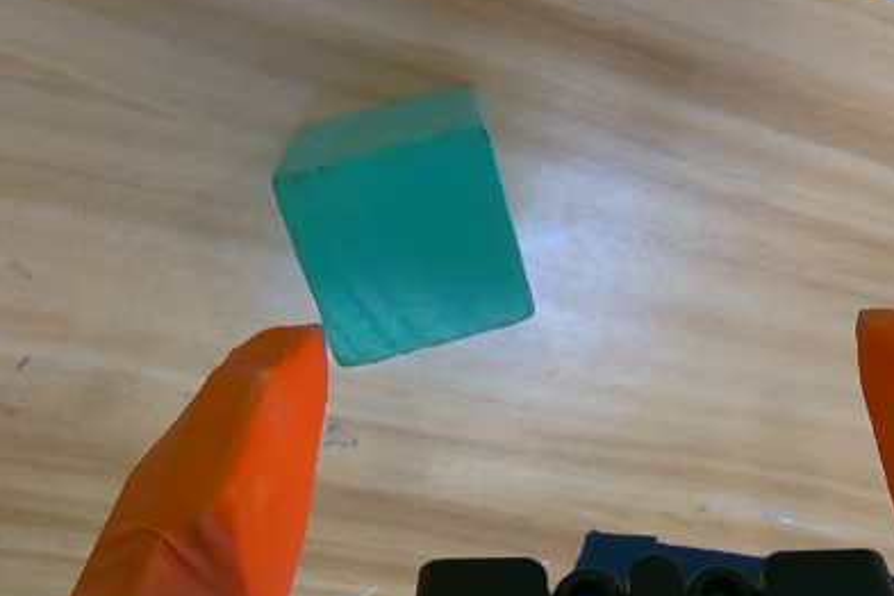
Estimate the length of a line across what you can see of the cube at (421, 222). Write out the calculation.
True span ~ 4.0 cm
Edges: (296, 256), (507, 200)
Span in the image = sqrt((507 - 296)**2 + (256 - 200)**2) = 218 px
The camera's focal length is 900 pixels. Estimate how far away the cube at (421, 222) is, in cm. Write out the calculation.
Depth = focal length * true span / span in the image = 900 * 4.0 / 218 = 16.5 cm
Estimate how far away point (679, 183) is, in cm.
21.1
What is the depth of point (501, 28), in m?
0.193
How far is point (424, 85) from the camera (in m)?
0.196
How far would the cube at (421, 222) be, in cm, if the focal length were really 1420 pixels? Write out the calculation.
Depth = focal length * true span / span in the image = 1420 * 4.0 / 218 = 26.1 cm
